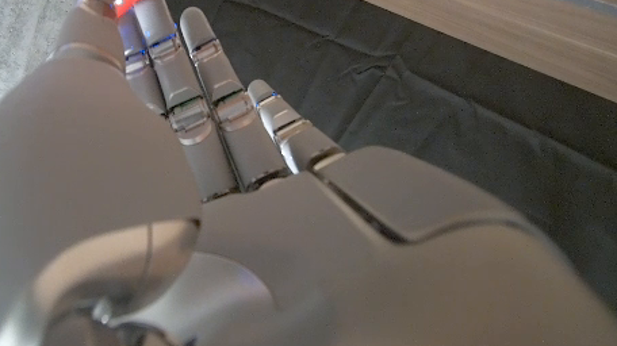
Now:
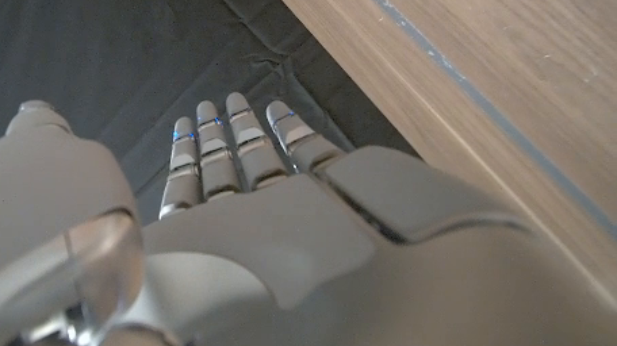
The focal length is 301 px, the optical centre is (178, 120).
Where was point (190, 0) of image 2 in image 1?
[265, 39]
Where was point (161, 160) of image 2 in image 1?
hidden
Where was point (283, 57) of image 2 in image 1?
[390, 57]
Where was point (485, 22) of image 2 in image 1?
out of view
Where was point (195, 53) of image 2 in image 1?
[288, 86]
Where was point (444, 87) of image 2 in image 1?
out of view
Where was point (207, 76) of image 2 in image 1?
[309, 105]
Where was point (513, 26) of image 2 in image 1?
out of view
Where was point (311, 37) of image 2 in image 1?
[418, 25]
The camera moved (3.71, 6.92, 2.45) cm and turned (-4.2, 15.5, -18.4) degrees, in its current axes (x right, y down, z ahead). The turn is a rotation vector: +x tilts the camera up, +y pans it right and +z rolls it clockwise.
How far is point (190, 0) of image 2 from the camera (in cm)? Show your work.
In image 1: (265, 39)
Lens distortion: small, but non-square pixels can throw off triangulation
Depth by eye ≈ 67.7 cm
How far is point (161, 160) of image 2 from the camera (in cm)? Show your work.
In image 1: hidden, so can't triangulate
Depth by eye ≈ 66.9 cm
